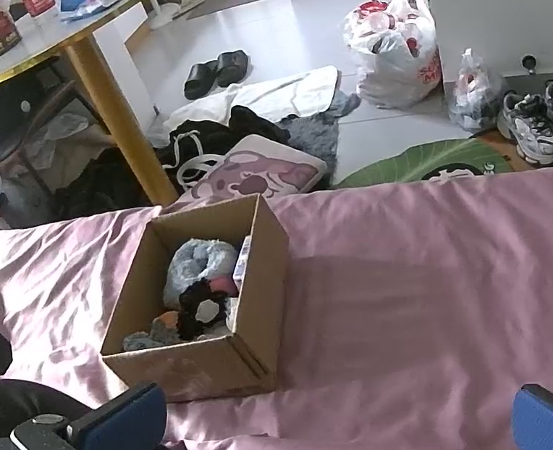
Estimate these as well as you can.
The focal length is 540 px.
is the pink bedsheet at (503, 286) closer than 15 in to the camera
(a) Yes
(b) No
b
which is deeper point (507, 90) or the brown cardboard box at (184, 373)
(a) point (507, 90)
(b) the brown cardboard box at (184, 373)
a
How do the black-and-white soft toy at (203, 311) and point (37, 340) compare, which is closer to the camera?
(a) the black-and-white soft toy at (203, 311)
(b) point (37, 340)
a
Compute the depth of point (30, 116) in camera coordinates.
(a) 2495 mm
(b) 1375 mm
b
